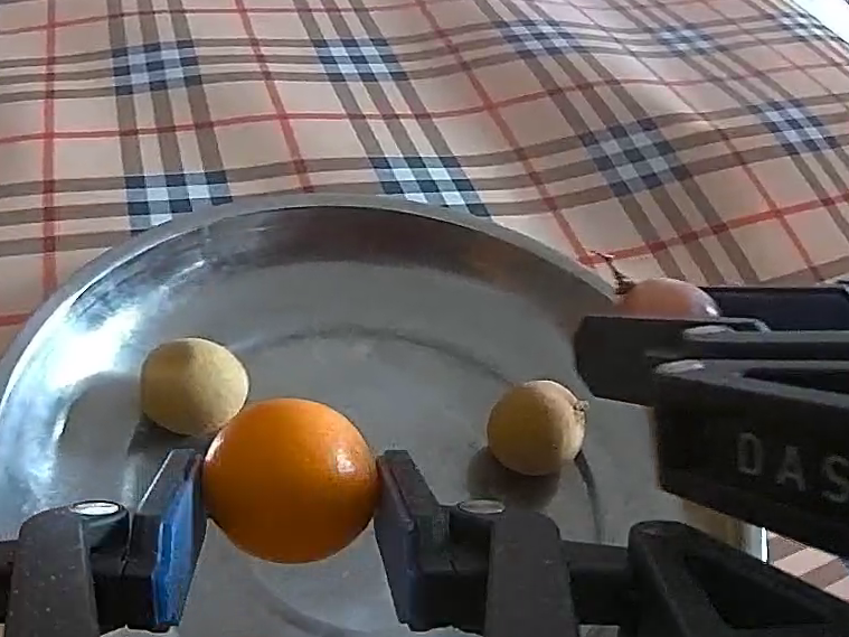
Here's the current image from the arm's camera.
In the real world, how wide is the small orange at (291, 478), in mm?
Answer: About 30 mm.
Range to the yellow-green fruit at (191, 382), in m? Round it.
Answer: About 0.23 m.
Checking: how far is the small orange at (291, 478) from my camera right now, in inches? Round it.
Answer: About 5 in.
